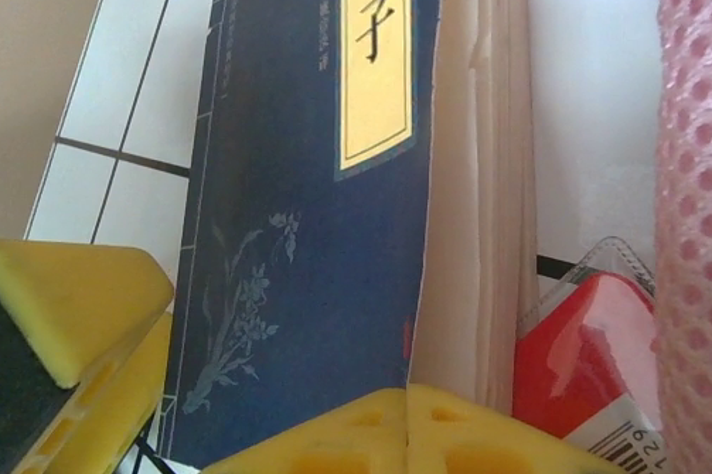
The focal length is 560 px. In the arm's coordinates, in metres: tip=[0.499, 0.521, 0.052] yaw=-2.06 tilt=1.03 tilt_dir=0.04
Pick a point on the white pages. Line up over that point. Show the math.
White pages: at (487, 147)
Spot straight below the gripper: (501, 417)
Gap right in the image ≈ 0.014 m, ignoring height (the point only appears left of the landing spot because of the viewpoint)
Gap up in the image ≈ 0.049 m
Image right, in the arm's axes = (cos(yaw), sin(yaw)) = (cos(-2.06), sin(-2.06)) = (-0.470, -0.883)
Image up, in the arm's axes = (-sin(yaw), cos(yaw)) = (0.883, -0.470)
Move = gap right * image right + gap up * image up = 0.014 * (-0.470, -0.883) + 0.049 * (0.883, -0.470) = (0.037, -0.035) m
New position = tip + move = (0.499, 0.521) + (0.037, -0.035) = (0.536, 0.486) m
Distance to move = sqrt(0.037^2 + (-0.035)^2) = 0.051 m
Lined up to begin with (within 0.02 m)? 0.051 >= 0.02, so no
